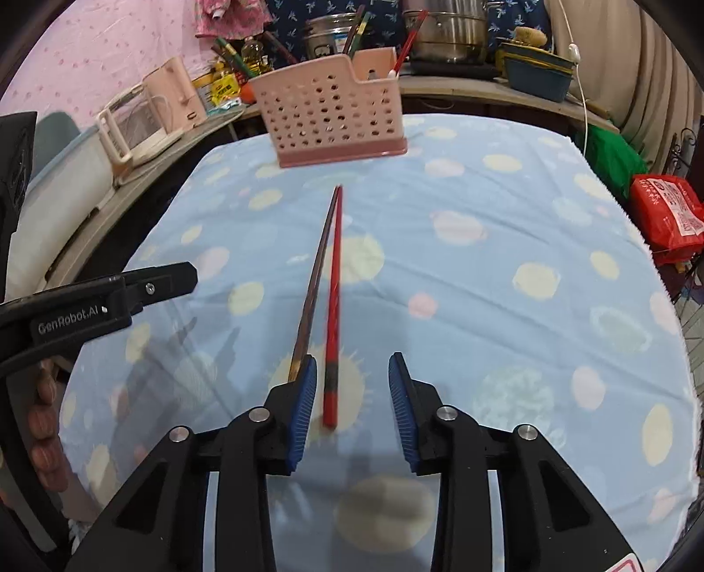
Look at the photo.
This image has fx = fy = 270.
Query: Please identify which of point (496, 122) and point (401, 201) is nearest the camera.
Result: point (401, 201)
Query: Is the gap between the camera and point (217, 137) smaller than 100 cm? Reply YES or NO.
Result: YES
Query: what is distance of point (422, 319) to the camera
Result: approximately 17.2 cm
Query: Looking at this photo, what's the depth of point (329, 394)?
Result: approximately 15.2 cm
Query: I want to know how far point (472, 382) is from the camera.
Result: approximately 14.1 cm
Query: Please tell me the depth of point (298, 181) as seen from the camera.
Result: approximately 31.5 cm
